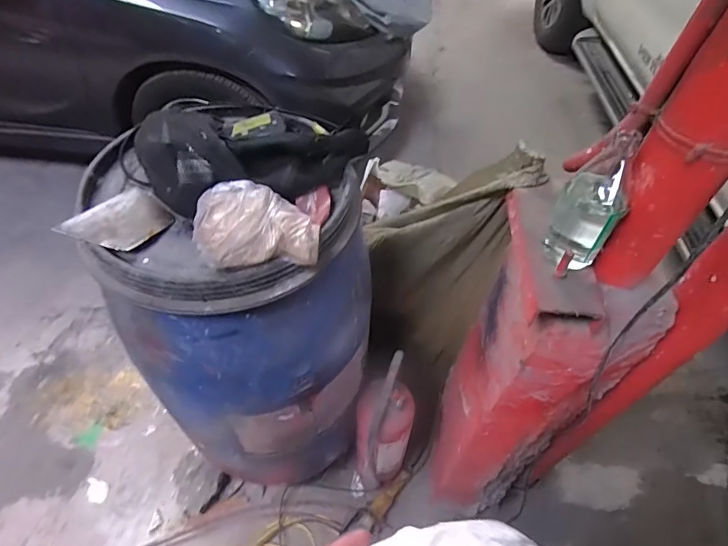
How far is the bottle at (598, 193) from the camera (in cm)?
51.5
